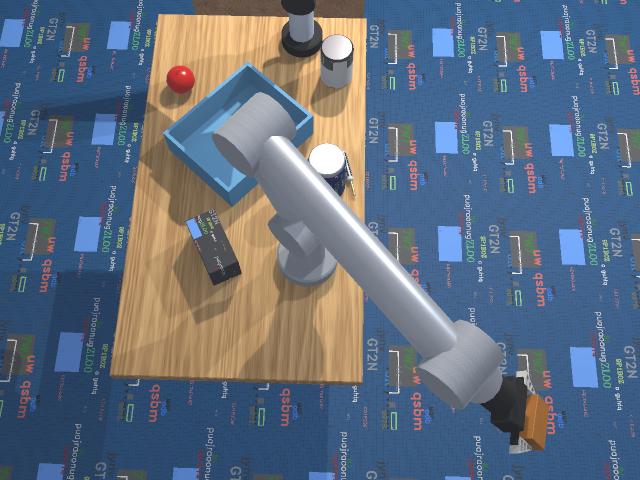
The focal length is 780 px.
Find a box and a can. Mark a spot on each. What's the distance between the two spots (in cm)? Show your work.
Box: at (213, 247), depth ≈ 156.5 cm
Can: at (336, 61), depth ≈ 169.1 cm
Offset across the image ≈ 47.6 cm
Depth offset = 169.1 − 156.5 = 12.6 cm
Distance = √(offset across the image² + depth offset²) = √(47.6² + 12.6²) = 49.2 cm
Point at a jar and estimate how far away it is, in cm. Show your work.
Pixel: (330, 165)
Edge pixels: (316, 146), (345, 178)
Span in the image = √((345 − 316)² + (178 − 146)²) = 43 px
Physical span ≈ 9.0 cm
Depth = focal length × physical span ÷ span in the image = 780 × 9.0 ÷ 43 = 163.3 cm
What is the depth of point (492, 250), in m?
2.532
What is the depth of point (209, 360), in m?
1.551
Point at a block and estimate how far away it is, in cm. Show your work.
Pixel: (535, 422)
Edge pixels: (531, 445), (537, 394)
Span in the image = √((537 − 531)² + (445 − 394)²) = 51 px
Physical span ≈ 9.0 cm
Depth = focal length × physical span ÷ span in the image = 780 × 9.0 ÷ 51 = 137.6 cm
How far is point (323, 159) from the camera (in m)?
1.579
